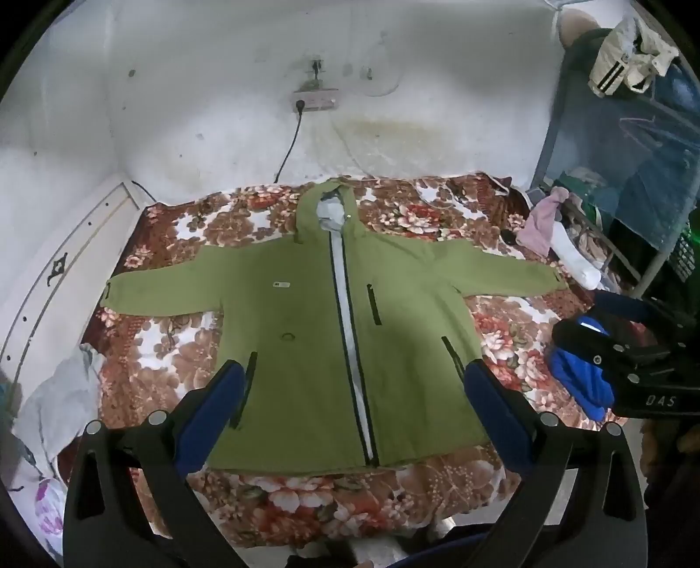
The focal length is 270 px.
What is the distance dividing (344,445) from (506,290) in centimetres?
70.7

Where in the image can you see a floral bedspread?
[175,350]

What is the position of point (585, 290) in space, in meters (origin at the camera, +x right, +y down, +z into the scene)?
(0.928, 0.007, 0.786)

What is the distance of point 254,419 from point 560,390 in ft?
2.533

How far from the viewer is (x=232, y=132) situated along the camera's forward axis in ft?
2.970

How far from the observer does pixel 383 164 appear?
1.122m

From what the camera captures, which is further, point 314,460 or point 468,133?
point 468,133

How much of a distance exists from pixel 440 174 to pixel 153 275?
1.310 meters

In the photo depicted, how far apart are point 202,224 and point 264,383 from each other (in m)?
0.758

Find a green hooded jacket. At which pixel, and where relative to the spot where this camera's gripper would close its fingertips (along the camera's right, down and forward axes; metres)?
[306, 323], offset (-0.123, 0.055, 0.549)

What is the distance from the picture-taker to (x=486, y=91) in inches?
34.03

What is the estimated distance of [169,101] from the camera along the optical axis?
719 mm

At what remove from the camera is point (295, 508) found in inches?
14.04

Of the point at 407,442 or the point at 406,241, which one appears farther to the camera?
the point at 406,241

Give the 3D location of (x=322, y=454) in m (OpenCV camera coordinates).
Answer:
(-0.062, 0.320, 0.448)

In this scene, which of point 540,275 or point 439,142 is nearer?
point 540,275

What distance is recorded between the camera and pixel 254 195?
3.487 ft

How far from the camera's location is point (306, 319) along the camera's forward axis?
68.8 cm

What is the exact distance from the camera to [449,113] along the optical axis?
0.955 metres
